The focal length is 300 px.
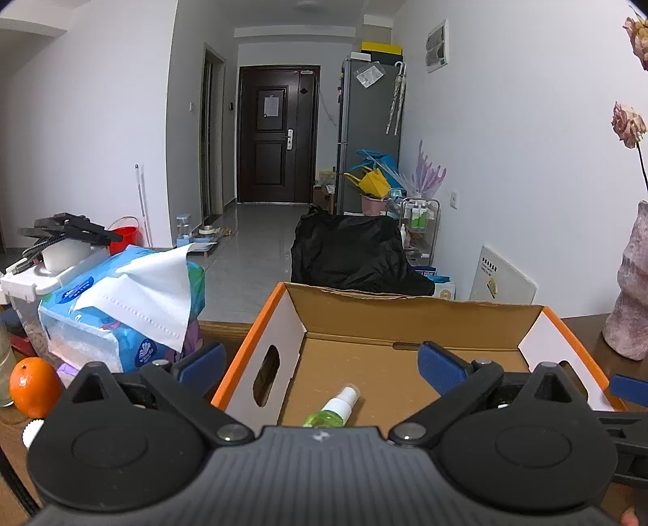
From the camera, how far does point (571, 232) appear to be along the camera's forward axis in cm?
71.3

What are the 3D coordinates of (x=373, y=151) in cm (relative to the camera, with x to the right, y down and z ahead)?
(43.4, -101.2, 242.8)

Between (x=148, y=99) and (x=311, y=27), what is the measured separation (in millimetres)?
2712

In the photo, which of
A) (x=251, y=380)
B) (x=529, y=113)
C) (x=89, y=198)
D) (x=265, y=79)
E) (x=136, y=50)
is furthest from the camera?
(x=265, y=79)

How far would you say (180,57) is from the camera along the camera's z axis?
6.345 ft

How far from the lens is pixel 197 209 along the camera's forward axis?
9.906 ft

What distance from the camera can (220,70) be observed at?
307.9 centimetres

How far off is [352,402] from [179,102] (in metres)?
2.808

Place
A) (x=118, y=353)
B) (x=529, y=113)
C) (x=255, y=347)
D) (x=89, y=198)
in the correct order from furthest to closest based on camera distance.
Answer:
1. (x=89, y=198)
2. (x=529, y=113)
3. (x=255, y=347)
4. (x=118, y=353)

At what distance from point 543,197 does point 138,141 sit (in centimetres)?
269.8

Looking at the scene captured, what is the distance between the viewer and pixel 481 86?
1.153 m

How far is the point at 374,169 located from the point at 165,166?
1717mm

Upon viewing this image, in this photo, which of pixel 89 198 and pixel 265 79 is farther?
pixel 265 79

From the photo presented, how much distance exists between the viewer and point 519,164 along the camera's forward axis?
0.970 m

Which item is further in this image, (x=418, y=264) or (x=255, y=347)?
(x=418, y=264)

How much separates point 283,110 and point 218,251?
2575 mm

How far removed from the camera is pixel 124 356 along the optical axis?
16.3 centimetres

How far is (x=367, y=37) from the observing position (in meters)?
2.706

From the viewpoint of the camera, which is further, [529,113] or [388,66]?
[388,66]

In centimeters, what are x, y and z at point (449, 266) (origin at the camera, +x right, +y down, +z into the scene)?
(73.1, -1.7, 164.2)

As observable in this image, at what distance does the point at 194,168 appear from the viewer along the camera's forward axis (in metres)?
2.789

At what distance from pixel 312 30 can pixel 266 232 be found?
2.974 metres

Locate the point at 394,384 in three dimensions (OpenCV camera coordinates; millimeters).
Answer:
(74, 119, 292)
